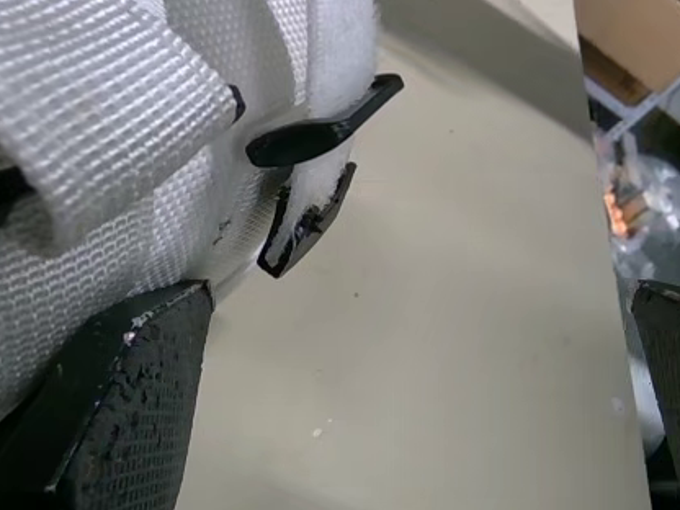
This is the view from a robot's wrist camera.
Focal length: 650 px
Distance of pixel 463,61 from the lens?
Answer:
24.8cm.
Not the pixel distance, the real one: how far is pixel 242,54 from pixel 394,201?
Answer:
9.6cm.
Compare pixel 255,221 with pixel 393,365: which one is closer to the camera?
Answer:
Pixel 255,221.
Tell me the distance from the camera to pixel 461,72.
Answer:
24.2cm.
Find the distance between pixel 242,54 and the camera.
Answer:
9.3cm.
Determine the distance from pixel 255,221 to pixel 393,365.
Answer:
5.7cm.
How far from the camera would you say pixel 394,201 is?
Answer:
18.3cm.
Depth of pixel 205,208 from the viewer?
Answer:
9.6cm.
